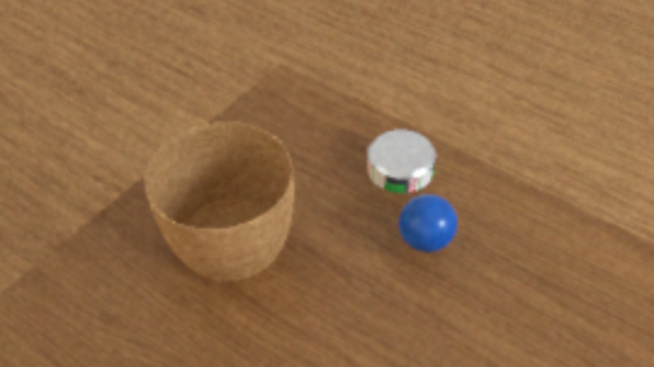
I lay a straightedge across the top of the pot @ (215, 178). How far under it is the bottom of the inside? 0.111 metres.
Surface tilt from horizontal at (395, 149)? 0°.
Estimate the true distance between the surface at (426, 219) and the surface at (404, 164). 0.115 metres.
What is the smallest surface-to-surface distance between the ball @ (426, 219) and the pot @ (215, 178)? 0.123 metres.
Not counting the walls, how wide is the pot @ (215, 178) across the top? 0.156 metres.
